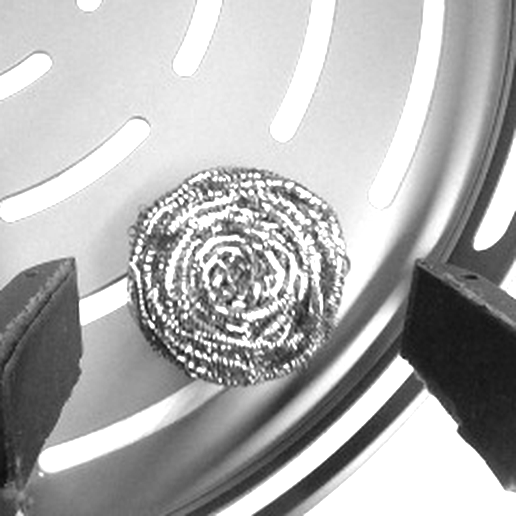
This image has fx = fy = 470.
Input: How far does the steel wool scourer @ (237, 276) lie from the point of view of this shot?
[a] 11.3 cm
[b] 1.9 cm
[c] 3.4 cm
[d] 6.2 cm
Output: [a] 11.3 cm
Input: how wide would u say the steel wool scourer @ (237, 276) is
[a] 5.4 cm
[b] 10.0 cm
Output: [a] 5.4 cm
